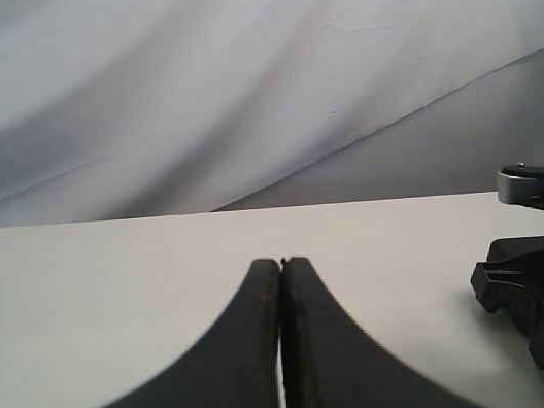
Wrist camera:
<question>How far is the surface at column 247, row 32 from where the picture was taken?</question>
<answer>About 84.5 cm.</answer>
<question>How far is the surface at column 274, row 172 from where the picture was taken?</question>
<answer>About 96.5 cm.</answer>
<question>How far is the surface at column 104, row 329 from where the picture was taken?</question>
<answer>About 49.2 cm.</answer>
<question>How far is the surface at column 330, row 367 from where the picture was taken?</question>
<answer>About 7.1 cm.</answer>
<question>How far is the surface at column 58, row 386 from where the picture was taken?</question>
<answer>About 42.7 cm.</answer>
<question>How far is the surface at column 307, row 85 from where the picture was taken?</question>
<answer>About 90.0 cm.</answer>
